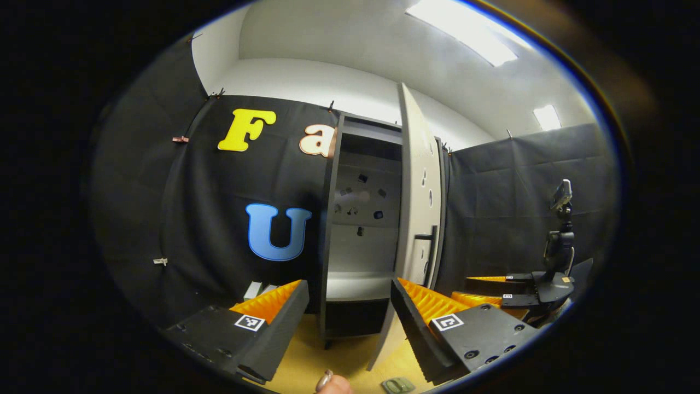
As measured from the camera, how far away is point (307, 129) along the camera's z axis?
94.8cm

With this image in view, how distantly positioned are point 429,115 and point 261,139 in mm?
1953

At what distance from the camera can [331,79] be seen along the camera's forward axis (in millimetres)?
1271

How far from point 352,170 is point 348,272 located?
0.524m

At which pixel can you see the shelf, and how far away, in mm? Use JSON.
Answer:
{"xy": [358, 285], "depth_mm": 534}

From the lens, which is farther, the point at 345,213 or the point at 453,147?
the point at 453,147

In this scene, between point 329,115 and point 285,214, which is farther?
point 329,115

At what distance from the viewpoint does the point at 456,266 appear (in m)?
1.010

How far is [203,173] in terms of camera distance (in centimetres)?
66.5

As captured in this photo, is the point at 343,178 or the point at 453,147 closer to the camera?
the point at 343,178

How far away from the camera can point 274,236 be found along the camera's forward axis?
80.8 centimetres

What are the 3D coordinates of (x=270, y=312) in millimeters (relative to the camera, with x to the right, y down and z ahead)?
(-50, 82, 83)

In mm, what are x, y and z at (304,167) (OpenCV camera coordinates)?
(-237, -204, 917)

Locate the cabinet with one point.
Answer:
(333,230)

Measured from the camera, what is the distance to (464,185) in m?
1.177

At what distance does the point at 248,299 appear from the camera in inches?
16.61

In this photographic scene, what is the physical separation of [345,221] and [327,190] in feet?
0.945

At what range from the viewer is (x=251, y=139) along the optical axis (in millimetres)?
801

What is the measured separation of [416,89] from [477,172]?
1.781m
